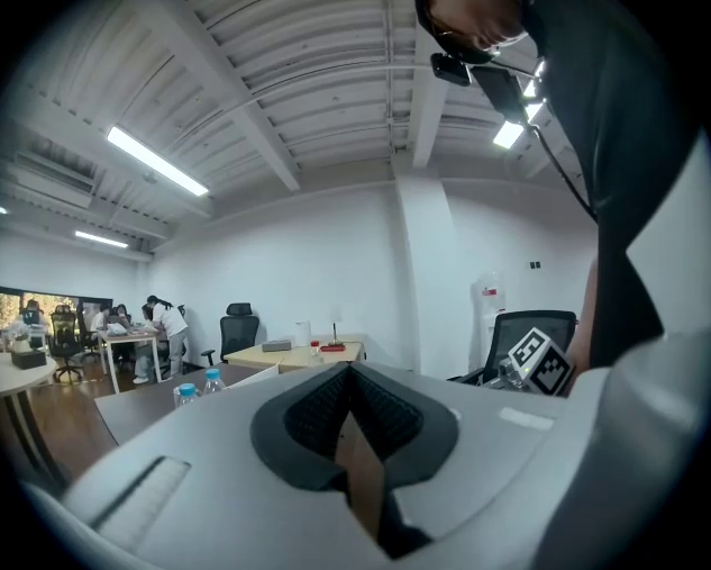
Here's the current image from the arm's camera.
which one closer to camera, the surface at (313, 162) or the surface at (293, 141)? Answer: I'd say the surface at (293, 141).
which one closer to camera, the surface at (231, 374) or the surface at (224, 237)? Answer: I'd say the surface at (231, 374).
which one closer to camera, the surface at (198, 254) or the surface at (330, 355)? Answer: I'd say the surface at (330, 355).
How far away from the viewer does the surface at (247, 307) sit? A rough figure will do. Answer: It's about 1.9 m away.
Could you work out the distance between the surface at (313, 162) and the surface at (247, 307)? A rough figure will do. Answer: Around 2.1 m.
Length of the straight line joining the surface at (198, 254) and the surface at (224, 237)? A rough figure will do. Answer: About 0.7 m.
